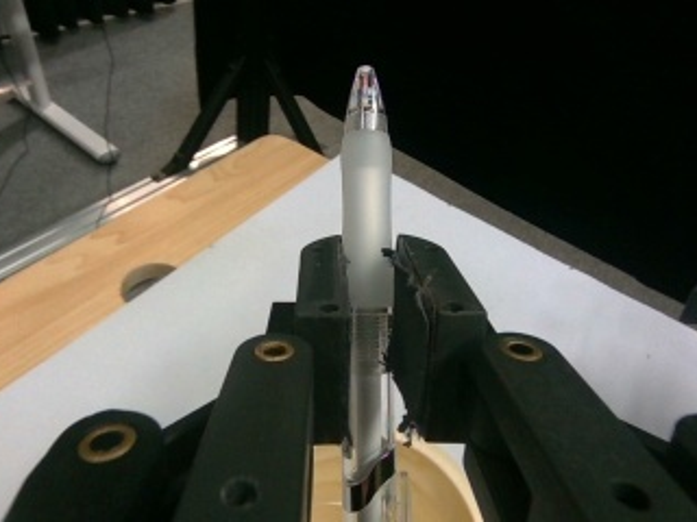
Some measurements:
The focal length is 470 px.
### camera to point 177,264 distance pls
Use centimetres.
38.7 centimetres.

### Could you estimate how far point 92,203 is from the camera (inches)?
49.5 inches from the camera.

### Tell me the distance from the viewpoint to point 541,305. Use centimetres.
I'd say 40.1 centimetres.

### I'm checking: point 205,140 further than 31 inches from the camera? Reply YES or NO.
YES

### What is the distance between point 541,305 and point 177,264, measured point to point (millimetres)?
Just about 304 millimetres.

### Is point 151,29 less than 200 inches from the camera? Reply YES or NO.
YES

